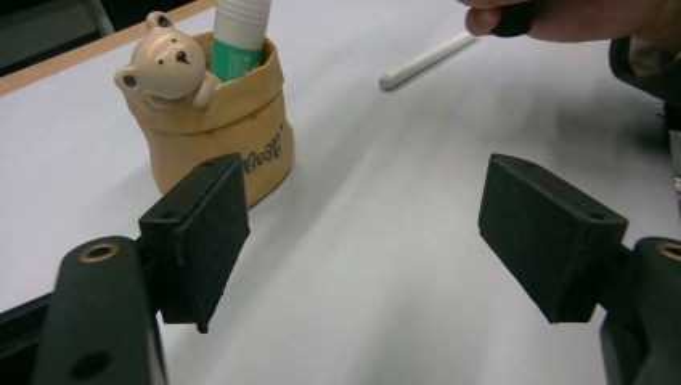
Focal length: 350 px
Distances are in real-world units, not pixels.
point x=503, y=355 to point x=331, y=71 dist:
268mm
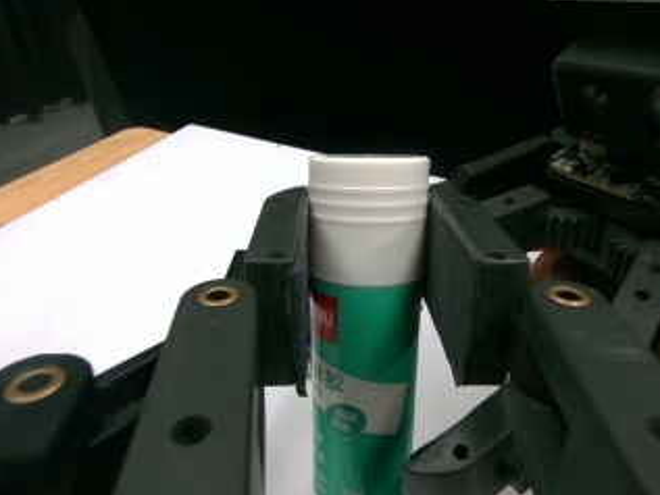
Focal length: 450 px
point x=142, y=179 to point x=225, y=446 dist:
446mm
